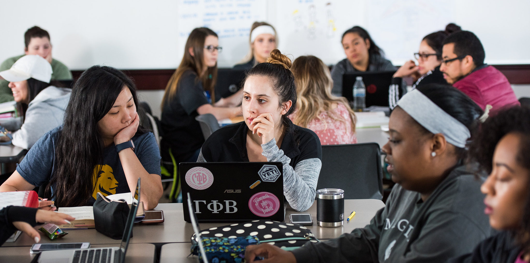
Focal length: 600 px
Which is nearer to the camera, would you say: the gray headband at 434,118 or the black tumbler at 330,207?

the gray headband

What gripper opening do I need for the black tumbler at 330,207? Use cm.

8.2 cm

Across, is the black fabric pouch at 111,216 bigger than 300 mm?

no

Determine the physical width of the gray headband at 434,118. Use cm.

5.9 cm

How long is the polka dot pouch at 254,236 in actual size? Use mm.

341 mm

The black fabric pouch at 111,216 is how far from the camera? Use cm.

173.5 cm

